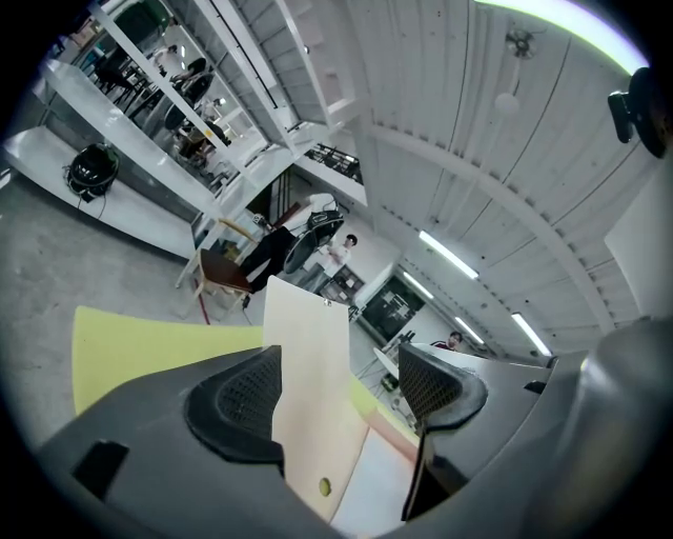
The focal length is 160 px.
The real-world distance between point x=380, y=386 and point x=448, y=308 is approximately 3.44 meters.
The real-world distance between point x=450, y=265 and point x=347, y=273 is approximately 2.67 meters.
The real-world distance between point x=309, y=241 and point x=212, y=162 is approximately 4.12 meters.
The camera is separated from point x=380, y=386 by 2.47 meters.
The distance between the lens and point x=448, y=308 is 4.42 meters.
